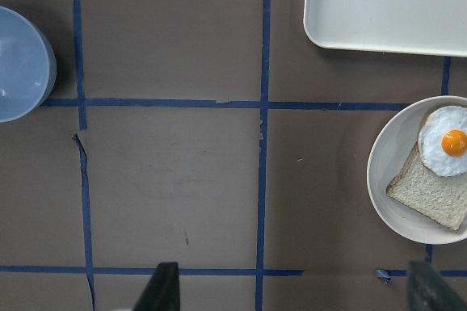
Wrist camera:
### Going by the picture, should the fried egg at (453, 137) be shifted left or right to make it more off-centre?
Right

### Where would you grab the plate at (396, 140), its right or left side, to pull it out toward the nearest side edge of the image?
Right

